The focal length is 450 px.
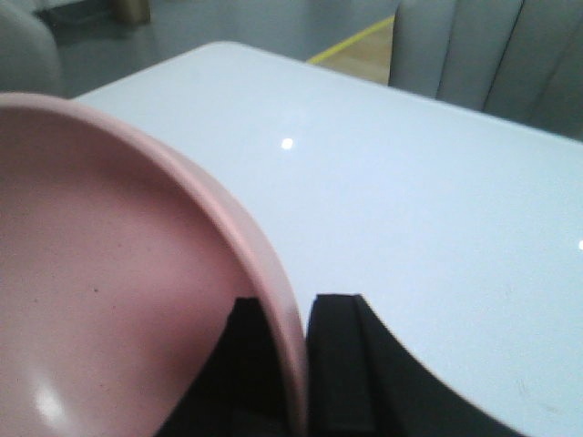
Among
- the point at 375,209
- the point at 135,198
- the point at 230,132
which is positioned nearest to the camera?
the point at 135,198

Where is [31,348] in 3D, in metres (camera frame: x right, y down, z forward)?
(-0.085, 0.047, 0.150)

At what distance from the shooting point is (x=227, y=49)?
793 millimetres

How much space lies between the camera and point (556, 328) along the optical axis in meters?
0.37

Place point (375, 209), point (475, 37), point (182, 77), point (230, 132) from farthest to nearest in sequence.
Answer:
point (475, 37)
point (182, 77)
point (230, 132)
point (375, 209)

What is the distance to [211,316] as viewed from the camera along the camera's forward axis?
0.470 feet

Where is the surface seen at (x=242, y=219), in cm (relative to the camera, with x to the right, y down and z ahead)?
(-1.0, 0.2, 9.3)

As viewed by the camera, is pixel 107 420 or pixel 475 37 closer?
pixel 107 420

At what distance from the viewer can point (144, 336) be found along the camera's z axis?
152 mm

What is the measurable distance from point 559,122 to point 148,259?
3.359 feet

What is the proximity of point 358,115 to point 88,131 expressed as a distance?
0.55 meters

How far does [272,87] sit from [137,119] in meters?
0.21

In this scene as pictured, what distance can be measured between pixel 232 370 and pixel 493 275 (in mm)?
383

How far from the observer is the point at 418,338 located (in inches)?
14.18

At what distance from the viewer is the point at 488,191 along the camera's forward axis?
0.50m

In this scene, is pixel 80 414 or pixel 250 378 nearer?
pixel 250 378

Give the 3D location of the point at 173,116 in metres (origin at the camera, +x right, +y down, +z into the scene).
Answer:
(-0.159, -0.127, 0.620)

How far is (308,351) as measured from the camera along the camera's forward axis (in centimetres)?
9.3

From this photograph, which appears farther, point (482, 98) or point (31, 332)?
point (482, 98)

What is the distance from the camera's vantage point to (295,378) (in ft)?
0.27

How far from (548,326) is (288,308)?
360mm

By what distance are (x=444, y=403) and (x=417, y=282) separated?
344 mm

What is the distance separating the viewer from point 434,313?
37.8 centimetres
